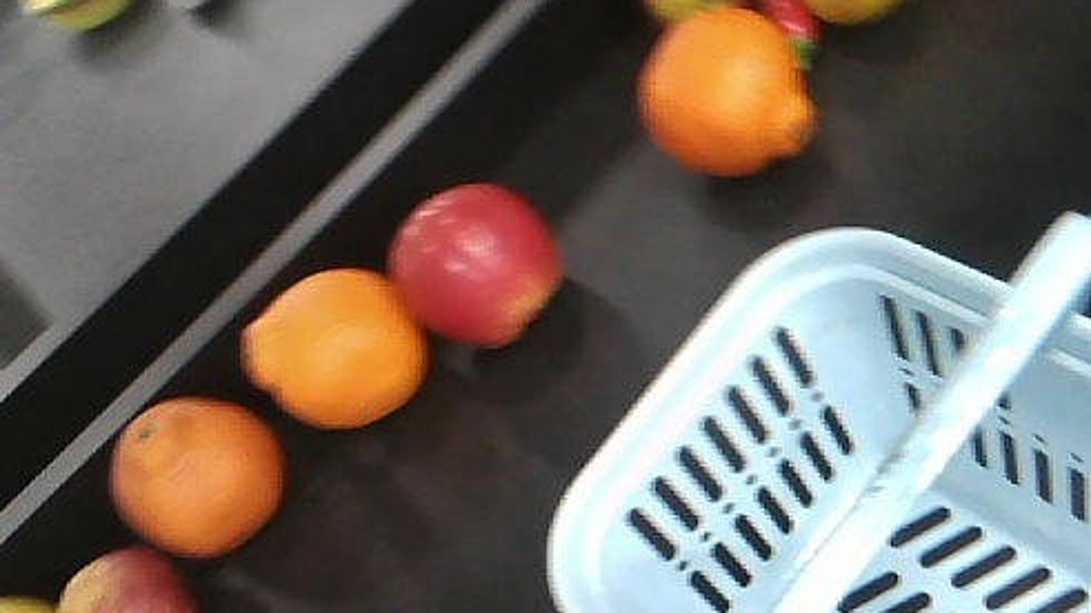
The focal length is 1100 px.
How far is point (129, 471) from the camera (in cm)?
61.6
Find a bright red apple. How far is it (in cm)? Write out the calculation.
Location: (476, 260)
Edge pixels: (415, 211), (537, 316)
Span in pixels = sqrt((537 - 415)^2 + (316 - 211)^2) = 161 px
Physical span ≈ 8.8 cm
Distance from the camera = focal length * physical span / span in pixels = 1100 * 8.8 / 161 = 60.1 cm
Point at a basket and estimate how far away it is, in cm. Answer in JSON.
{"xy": [872, 523], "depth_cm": 26.5}
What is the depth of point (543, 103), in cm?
75.2
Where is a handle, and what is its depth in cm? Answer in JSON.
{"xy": [1074, 254], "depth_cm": 27.8}
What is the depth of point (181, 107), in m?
0.92
